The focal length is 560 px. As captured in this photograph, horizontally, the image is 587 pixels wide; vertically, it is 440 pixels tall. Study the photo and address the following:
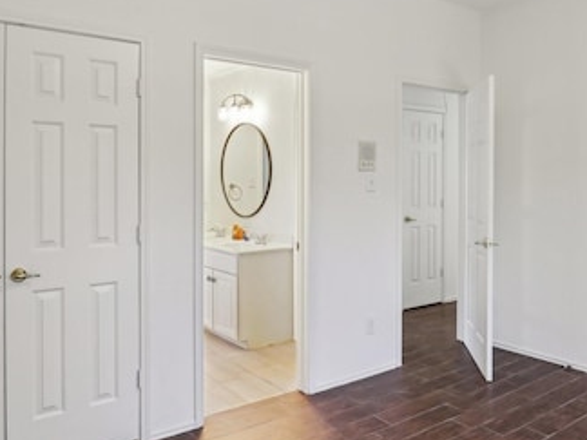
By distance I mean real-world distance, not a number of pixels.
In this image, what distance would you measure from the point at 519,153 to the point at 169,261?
2.85m

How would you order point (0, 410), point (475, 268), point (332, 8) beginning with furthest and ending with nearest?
point (475, 268)
point (332, 8)
point (0, 410)

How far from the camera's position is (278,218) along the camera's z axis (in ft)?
16.4

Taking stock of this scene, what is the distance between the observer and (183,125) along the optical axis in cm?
297

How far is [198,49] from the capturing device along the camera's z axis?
300 cm

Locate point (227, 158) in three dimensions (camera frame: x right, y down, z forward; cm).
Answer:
(-67, -64, 568)

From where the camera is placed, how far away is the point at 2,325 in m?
2.54

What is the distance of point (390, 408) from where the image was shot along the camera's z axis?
3412 mm

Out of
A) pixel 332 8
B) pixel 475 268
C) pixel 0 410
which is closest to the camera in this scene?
pixel 0 410

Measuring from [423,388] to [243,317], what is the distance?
1517mm

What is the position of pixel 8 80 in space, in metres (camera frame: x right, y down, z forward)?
(-1.27, -0.63, 2.47)

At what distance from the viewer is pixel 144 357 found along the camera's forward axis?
2936mm

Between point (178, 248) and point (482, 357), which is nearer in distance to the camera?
point (178, 248)

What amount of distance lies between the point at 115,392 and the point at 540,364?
3.00 meters

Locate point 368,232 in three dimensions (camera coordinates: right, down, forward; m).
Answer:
(0.52, 0.08, 3.85)

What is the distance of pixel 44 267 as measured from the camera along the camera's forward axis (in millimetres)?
2630

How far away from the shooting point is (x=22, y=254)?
2.57 m

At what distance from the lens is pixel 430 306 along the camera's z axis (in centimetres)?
596

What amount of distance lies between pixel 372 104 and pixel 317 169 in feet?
2.18

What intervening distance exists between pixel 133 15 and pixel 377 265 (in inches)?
89.1

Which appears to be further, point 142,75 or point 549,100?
point 549,100

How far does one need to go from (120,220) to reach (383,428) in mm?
1814
